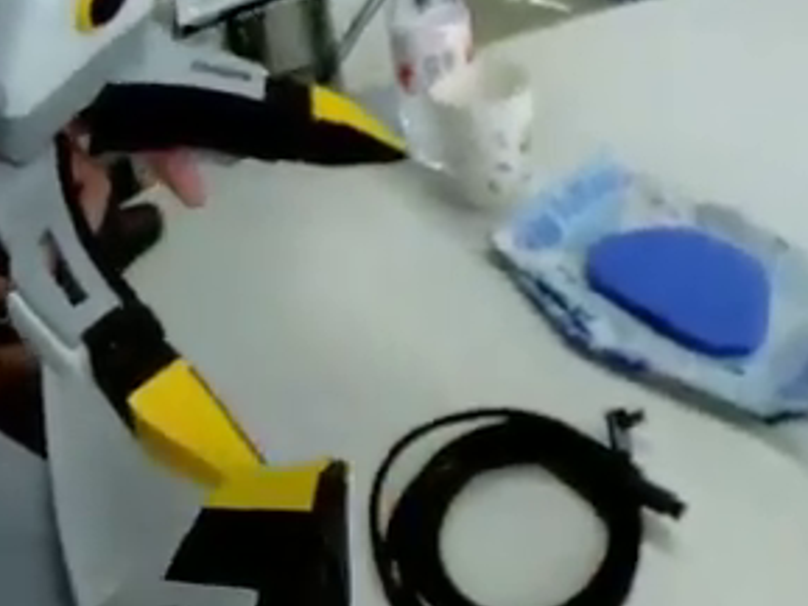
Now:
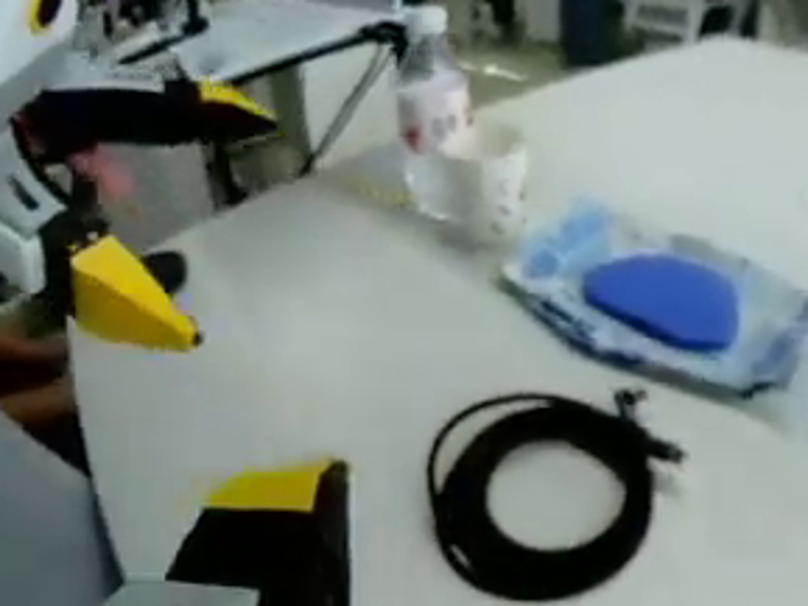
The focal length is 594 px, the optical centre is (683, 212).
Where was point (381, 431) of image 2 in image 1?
[335, 435]
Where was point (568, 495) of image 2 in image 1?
[540, 541]
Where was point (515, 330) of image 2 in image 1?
[504, 315]
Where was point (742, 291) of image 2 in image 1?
[775, 281]
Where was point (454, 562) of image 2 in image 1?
out of view
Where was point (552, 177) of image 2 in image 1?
[567, 124]
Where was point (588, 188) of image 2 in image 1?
[608, 138]
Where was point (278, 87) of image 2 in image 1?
[309, 17]
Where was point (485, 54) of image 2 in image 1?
out of view
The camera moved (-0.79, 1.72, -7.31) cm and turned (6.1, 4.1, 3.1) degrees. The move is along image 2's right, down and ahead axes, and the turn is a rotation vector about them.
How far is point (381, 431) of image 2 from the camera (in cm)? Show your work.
Same point in image 1: (335, 435)
Lens distortion: too large to triangulate
Depth by eye ≈ 27.7 cm
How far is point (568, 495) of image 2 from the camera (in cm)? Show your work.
Same point in image 1: (540, 541)
Lens distortion: too large to triangulate
Depth by eye ≈ 25.7 cm
